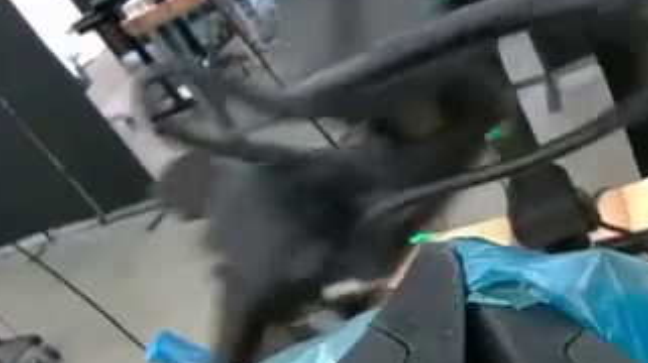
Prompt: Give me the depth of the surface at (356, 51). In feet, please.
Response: approximately 0.7 feet

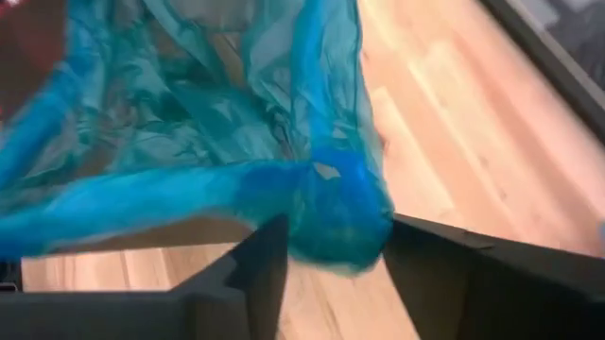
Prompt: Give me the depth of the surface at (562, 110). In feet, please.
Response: approximately 1.2 feet

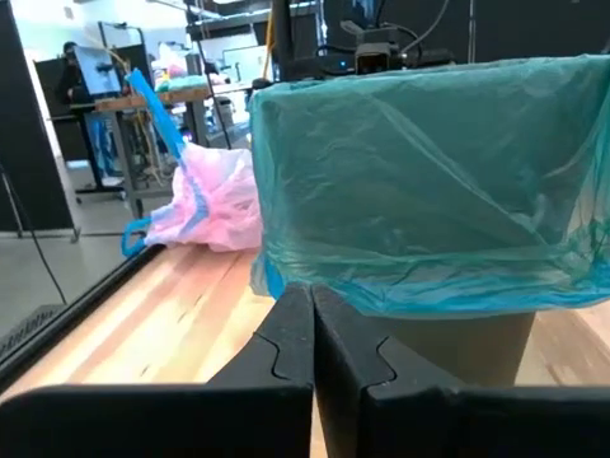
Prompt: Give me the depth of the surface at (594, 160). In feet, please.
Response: approximately 0.7 feet

